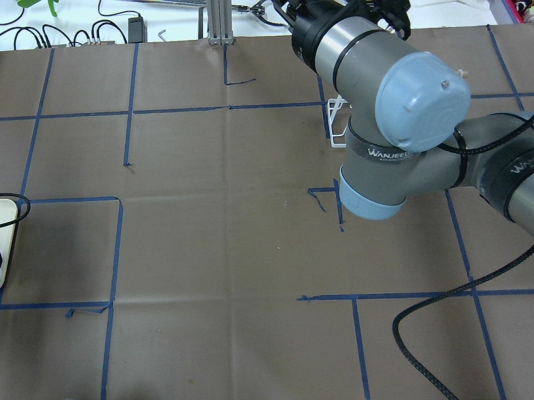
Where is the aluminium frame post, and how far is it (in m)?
(219, 12), 0.976 m
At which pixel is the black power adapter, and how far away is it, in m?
(137, 30), 1.200 m
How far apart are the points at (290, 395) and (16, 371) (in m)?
0.52
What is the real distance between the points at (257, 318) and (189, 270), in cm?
16.8
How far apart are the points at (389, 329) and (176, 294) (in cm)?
42.4
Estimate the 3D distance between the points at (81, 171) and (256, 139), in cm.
43.0
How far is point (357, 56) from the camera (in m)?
0.37
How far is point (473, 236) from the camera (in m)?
0.81
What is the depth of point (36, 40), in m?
1.18
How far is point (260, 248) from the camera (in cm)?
82.7
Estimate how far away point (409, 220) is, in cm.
83.4
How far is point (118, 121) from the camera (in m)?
0.98
